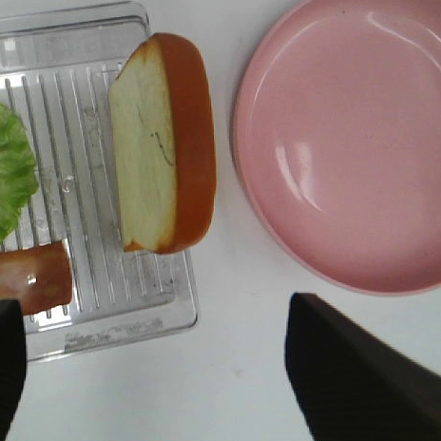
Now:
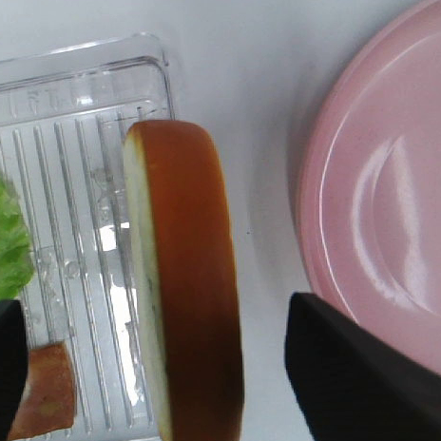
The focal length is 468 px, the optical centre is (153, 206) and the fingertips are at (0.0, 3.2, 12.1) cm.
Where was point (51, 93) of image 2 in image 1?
[54, 45]
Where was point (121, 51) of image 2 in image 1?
[114, 12]
